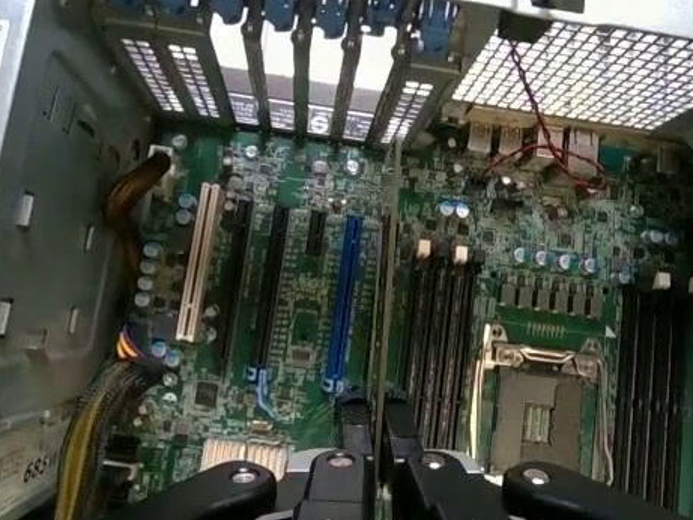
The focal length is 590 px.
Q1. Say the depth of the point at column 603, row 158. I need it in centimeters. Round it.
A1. 35

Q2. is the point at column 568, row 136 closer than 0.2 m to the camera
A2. Nope.

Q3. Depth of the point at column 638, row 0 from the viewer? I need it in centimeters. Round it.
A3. 20

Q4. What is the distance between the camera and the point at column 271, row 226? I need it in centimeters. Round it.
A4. 32

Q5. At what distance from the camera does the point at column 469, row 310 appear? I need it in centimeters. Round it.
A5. 33

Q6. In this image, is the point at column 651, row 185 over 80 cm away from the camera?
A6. Nope.

